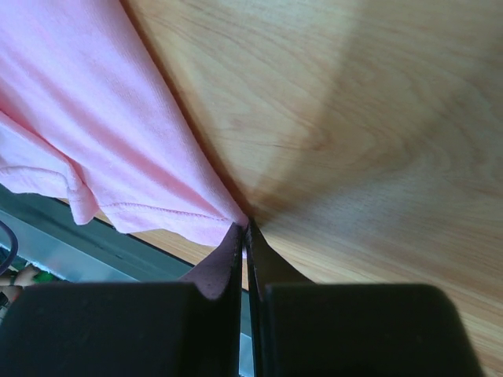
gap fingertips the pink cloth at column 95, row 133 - 7.9 cm
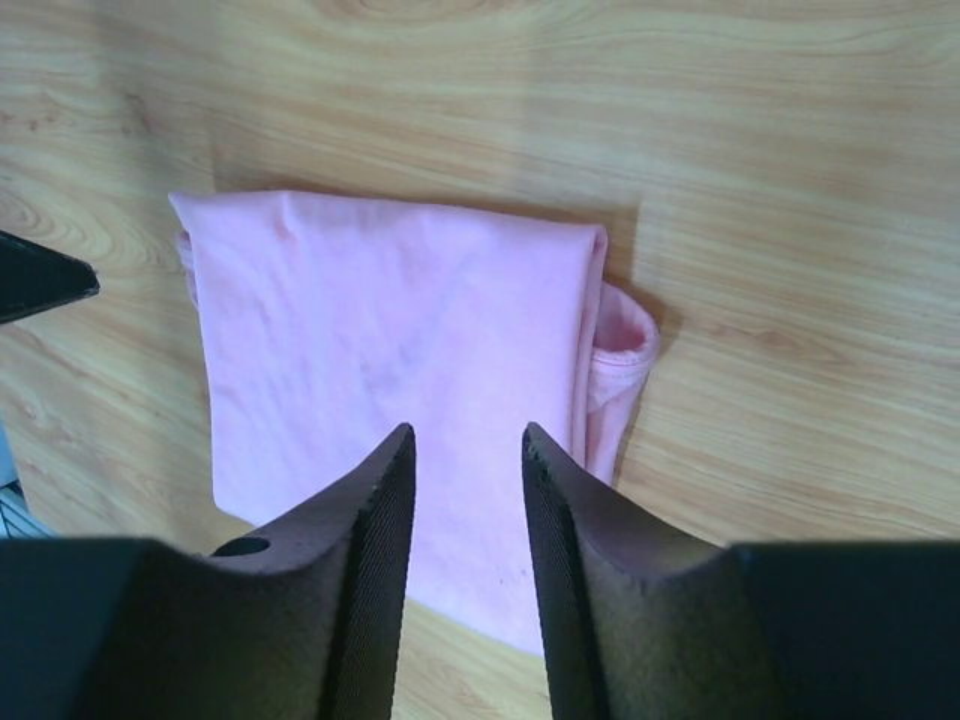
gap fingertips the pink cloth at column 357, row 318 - 13.4 cm
